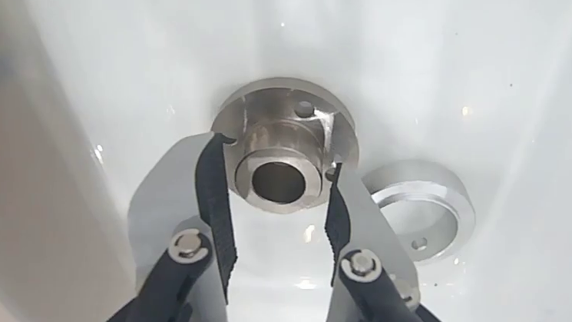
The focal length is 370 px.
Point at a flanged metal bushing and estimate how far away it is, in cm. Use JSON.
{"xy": [291, 131], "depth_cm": 12.2}
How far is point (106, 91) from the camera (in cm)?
13.6
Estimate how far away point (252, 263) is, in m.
0.191
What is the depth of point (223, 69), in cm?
12.7
